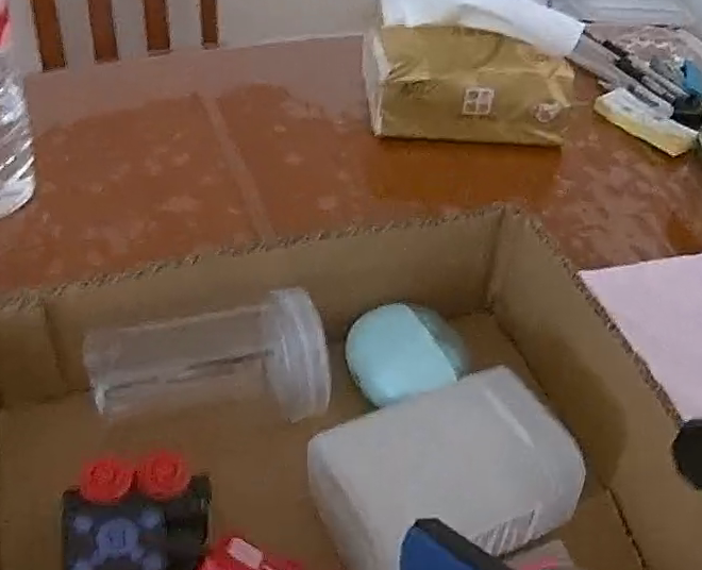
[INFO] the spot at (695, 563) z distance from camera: 25.6 centimetres
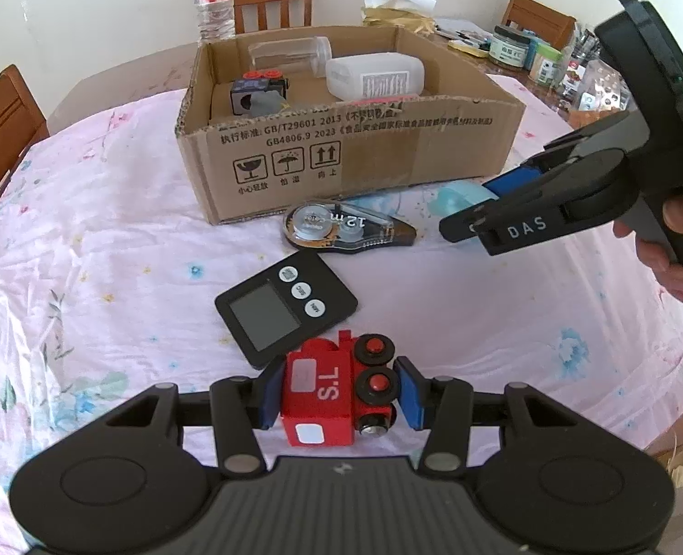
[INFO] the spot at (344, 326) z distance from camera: 18.8 centimetres
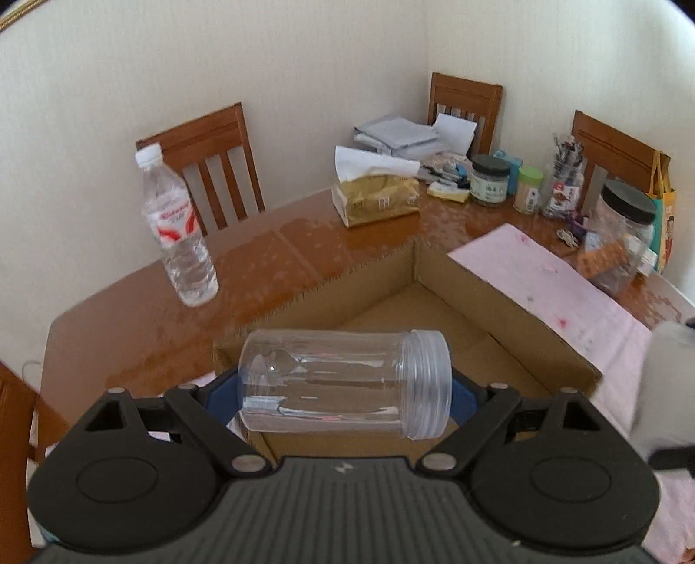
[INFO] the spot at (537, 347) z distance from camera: 25.7 centimetres
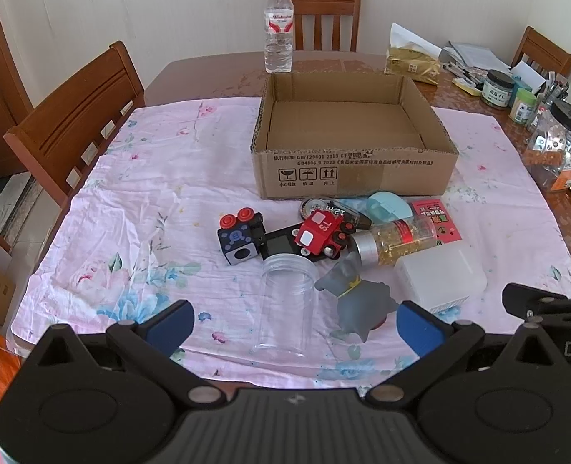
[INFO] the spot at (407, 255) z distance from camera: 29.2 centimetres
